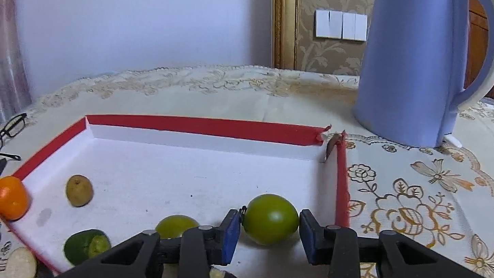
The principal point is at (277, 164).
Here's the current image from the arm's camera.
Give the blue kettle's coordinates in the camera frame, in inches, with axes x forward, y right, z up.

[9.8, 6.3, 2.8]

